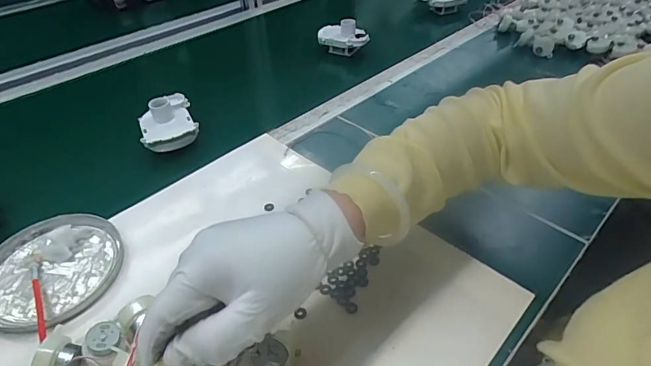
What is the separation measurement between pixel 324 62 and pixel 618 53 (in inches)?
19.33

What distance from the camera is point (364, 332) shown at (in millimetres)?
337

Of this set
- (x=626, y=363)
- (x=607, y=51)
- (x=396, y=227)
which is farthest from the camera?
(x=607, y=51)

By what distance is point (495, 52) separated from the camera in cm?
73.6

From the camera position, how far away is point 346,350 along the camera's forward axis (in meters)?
0.327

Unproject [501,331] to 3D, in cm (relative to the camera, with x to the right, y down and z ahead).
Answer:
(14.7, 12.4, 33.6)

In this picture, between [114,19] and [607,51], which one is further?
[114,19]

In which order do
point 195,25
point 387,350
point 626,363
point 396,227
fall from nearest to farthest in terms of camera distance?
point 626,363 < point 396,227 < point 387,350 < point 195,25

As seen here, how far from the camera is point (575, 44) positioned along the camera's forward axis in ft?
2.282

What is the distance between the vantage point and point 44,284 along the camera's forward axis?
383 millimetres

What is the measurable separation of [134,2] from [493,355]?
1.022 metres

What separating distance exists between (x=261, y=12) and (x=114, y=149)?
0.613m

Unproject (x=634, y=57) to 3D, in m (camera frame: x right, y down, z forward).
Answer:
(0.207, -0.084, 0.270)

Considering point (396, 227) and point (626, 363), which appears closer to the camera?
point (626, 363)

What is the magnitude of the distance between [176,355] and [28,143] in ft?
3.596

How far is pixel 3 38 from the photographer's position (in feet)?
3.227

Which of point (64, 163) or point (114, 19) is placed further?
point (64, 163)

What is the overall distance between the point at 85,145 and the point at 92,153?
0.036m

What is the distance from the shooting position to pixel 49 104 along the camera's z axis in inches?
39.94

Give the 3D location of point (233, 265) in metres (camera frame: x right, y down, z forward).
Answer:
(-0.053, 0.048, 0.230)

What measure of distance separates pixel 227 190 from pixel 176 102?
18.8 cm

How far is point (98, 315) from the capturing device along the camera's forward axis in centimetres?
35.8

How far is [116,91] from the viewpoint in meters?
1.040
